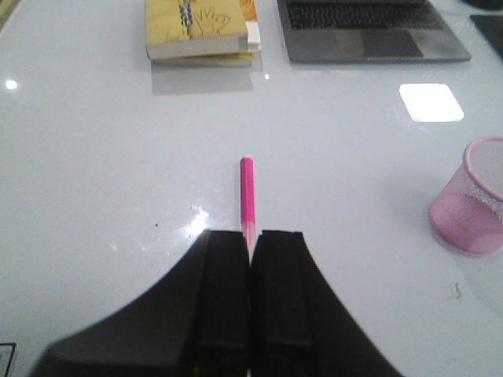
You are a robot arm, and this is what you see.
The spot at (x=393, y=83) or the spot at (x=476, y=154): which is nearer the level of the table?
spot at (x=393, y=83)
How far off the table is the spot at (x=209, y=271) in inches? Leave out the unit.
10.8
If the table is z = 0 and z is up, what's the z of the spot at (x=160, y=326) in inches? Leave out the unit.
11.4
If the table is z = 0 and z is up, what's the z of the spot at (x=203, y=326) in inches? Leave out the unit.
11.2
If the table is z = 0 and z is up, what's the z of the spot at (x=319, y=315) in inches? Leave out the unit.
11.2
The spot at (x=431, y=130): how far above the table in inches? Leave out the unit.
0.0
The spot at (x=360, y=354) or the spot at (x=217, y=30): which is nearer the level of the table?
spot at (x=217, y=30)
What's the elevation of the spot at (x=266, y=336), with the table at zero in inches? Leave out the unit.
11.3
